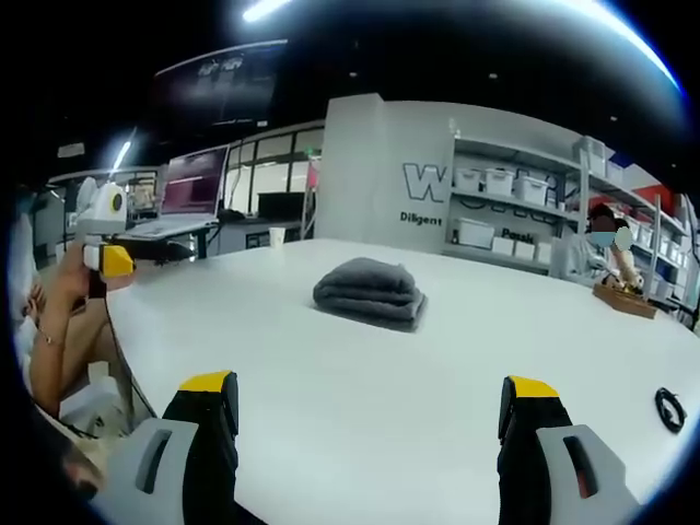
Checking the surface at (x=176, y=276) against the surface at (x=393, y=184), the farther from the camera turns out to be the surface at (x=393, y=184).
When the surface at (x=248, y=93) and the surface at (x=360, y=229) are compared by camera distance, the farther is the surface at (x=360, y=229).
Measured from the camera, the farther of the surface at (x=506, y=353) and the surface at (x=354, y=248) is the surface at (x=354, y=248).
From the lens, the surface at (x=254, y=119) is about 20.5 in away.
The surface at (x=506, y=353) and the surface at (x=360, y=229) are 106.5 in apart.
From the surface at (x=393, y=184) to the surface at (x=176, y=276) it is 103.7 in.
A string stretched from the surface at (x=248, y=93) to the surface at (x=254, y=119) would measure 4.1 in.
